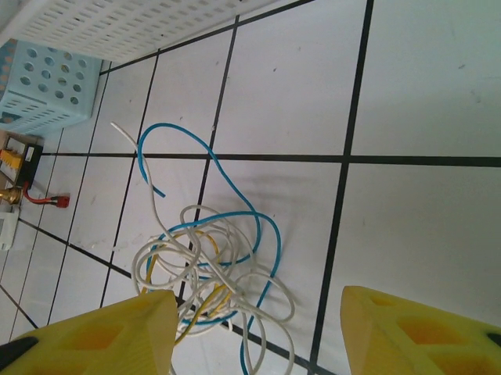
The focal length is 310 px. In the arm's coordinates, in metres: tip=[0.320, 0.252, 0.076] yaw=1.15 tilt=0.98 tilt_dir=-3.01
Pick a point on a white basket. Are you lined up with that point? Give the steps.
White basket: at (115, 30)
Where the gripper would land, going straight down: (343, 299)
Gap right in the image ~ -0.134 m
Gap up in the image ~ 0.196 m
Image right, in the arm's axes = (cos(yaw), sin(yaw)) = (cos(1.15), sin(1.15)) = (0.408, 0.913)
Image up, in the arm's axes = (-sin(yaw), cos(yaw)) = (-0.913, 0.408)
Move = gap right * image right + gap up * image up = -0.134 * (0.408, 0.913) + 0.196 * (-0.913, 0.408) = (-0.234, -0.042) m
Goal = tip + move = (0.320, 0.252) + (-0.234, -0.042) = (0.086, 0.210) m
Length of the move = sqrt((-0.234)**2 + (-0.042)**2) = 0.238 m
Lined up (within 0.02 m)? 0.238 >= 0.02, so no
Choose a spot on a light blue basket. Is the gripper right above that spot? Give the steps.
Light blue basket: at (49, 94)
Where the gripper would land, going straight down: (343, 299)
Gap right in the image ~ -0.269 m
Gap up in the image ~ 0.203 m
Image right, in the arm's axes = (cos(yaw), sin(yaw)) = (cos(1.15), sin(1.15)) = (0.408, 0.913)
Image up, in the arm's axes = (-sin(yaw), cos(yaw)) = (-0.913, 0.408)
Move = gap right * image right + gap up * image up = -0.269 * (0.408, 0.913) + 0.203 * (-0.913, 0.408) = (-0.295, -0.163) m
Goal = tip + move = (0.320, 0.252) + (-0.295, -0.163) = (0.025, 0.089) m
Length of the move = sqrt((-0.295)**2 + (-0.163)**2) = 0.337 m
Lined up (within 0.02 m)? 0.337 >= 0.02, so no
